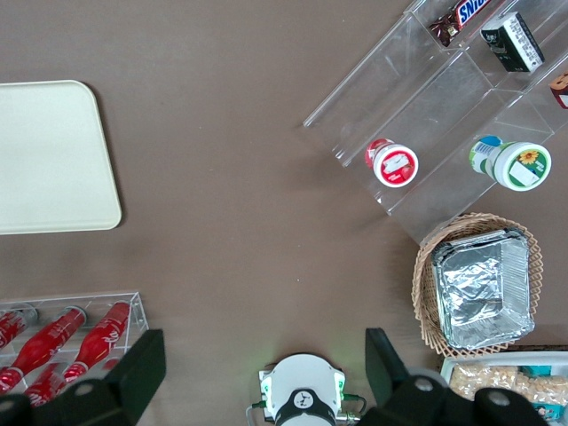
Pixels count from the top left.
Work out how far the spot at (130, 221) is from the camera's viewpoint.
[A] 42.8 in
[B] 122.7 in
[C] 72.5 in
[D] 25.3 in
D
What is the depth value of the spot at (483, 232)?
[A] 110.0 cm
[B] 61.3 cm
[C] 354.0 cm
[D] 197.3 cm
B
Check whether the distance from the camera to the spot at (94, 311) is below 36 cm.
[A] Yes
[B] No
B
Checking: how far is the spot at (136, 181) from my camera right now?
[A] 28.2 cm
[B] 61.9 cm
B
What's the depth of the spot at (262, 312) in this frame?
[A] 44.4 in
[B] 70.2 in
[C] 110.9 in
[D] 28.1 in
D
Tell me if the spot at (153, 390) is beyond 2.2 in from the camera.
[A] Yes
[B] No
A
